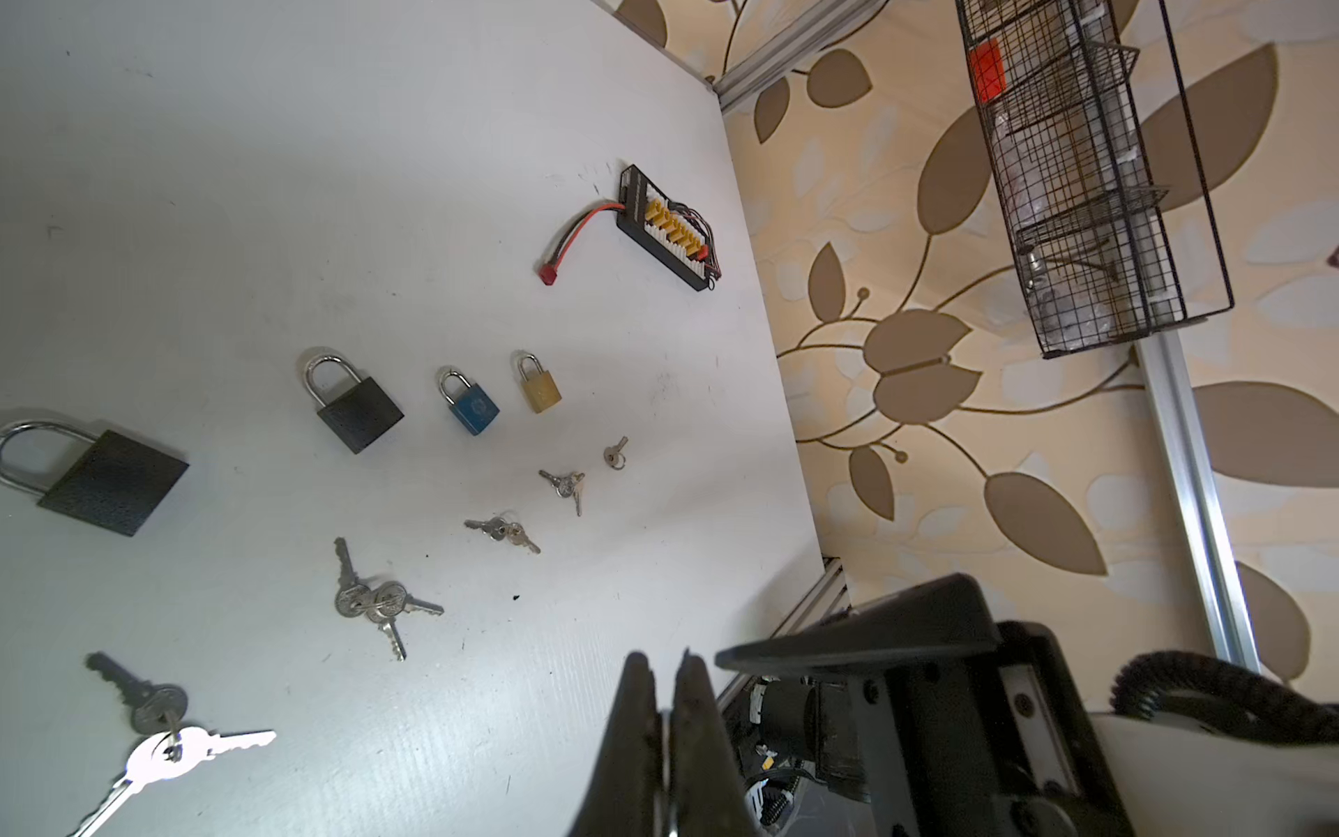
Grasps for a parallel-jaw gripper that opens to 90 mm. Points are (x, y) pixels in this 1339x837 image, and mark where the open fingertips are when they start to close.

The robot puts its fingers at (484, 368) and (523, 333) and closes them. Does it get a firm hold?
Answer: No

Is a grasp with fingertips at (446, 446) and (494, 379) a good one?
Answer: Yes

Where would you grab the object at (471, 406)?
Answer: [[446, 431], [492, 387]]

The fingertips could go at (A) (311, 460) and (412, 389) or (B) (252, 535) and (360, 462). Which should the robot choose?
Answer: A

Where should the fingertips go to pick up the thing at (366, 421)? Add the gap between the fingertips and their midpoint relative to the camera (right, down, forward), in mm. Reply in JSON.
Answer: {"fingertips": [[310, 441], [391, 379]], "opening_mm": 53, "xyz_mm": [-179, -5, 264]}

